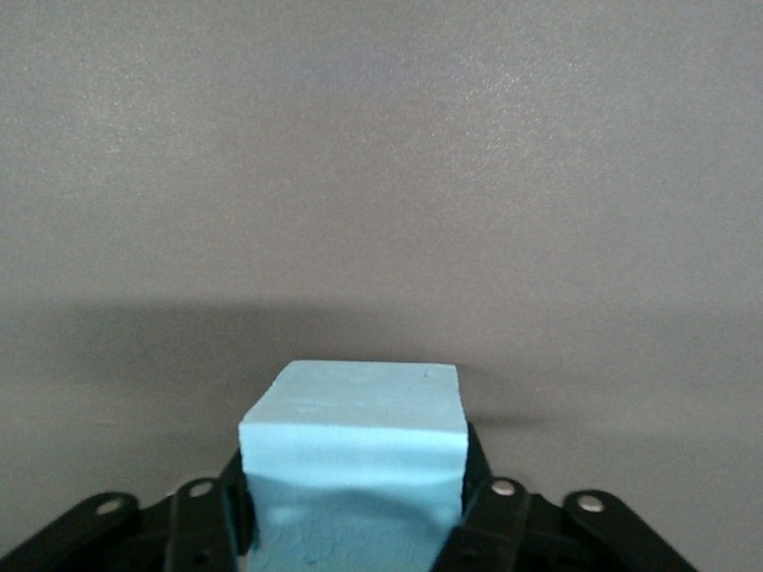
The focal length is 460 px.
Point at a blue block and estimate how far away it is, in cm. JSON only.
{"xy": [353, 446], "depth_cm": 12.1}
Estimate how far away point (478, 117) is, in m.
0.172
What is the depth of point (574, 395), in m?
0.185
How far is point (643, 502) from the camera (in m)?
0.192
